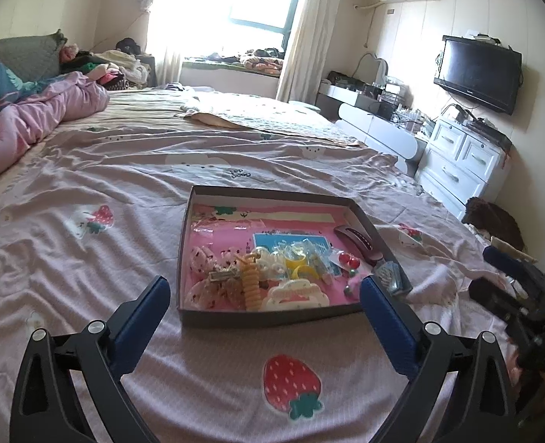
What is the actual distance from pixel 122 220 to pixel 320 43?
300.2 centimetres

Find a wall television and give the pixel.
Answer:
(476, 71)

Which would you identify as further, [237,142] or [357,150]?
[357,150]

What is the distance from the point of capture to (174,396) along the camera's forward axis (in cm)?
14.6

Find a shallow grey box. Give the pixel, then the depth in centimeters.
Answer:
[263, 320], 22.4 centimeters

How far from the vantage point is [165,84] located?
203.2 cm

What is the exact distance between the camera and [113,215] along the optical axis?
0.31 meters

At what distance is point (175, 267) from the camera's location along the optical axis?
0.27m

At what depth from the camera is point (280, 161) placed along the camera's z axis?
591mm

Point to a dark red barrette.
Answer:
(358, 238)

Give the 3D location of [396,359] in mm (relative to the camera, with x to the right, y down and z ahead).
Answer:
(47, 52, 68)

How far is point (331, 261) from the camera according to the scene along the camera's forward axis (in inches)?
13.22

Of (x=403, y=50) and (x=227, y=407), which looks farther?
(x=403, y=50)

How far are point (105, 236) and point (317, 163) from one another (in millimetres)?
561

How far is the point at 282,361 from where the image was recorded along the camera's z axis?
0.676 ft

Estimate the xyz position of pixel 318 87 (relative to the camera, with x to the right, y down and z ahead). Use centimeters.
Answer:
(59.6, -168.5, 258.3)

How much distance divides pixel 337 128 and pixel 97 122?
3.952 feet

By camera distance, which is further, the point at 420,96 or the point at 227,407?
the point at 420,96

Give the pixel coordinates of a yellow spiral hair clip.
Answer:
(250, 282)

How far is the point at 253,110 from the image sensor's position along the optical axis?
3.683 feet

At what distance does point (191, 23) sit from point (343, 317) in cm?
305.6
